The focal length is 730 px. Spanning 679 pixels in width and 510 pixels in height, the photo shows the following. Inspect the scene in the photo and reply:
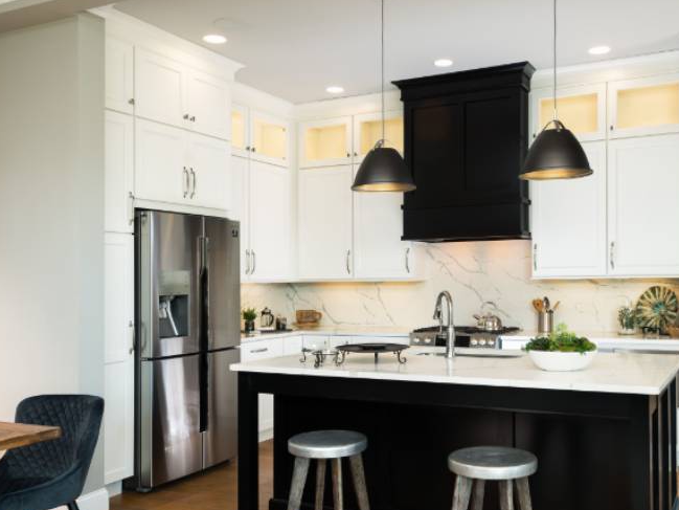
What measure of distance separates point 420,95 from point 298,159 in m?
1.36

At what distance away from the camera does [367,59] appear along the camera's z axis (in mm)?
5119

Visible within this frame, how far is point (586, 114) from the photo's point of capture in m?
5.38

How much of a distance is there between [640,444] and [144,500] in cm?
296

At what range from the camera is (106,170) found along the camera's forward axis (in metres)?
4.17

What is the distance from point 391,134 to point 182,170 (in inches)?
78.0

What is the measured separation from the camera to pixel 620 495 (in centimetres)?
304

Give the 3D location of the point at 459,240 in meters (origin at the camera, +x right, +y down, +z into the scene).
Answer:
(0.96, -0.12, 5.70)

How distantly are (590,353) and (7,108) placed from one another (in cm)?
339

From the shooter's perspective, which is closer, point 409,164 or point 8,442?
point 8,442

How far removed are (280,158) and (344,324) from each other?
5.21ft

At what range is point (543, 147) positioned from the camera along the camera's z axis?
3334mm

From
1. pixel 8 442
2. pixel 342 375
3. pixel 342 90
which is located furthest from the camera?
pixel 342 90

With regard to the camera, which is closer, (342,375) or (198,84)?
(342,375)

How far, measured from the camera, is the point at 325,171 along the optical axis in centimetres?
636

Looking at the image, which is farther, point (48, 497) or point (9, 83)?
point (9, 83)

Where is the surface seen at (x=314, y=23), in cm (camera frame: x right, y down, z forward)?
(-14, -140, 443)

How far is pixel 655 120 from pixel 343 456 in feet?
11.6

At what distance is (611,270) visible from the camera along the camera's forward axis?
507cm

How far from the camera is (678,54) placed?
475cm

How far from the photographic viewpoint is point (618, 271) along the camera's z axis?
16.5ft

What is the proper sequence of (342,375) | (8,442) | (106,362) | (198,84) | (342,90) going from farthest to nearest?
(342,90) → (198,84) → (106,362) → (342,375) → (8,442)

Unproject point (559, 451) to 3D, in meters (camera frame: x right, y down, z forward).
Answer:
(0.99, 0.88, 3.18)
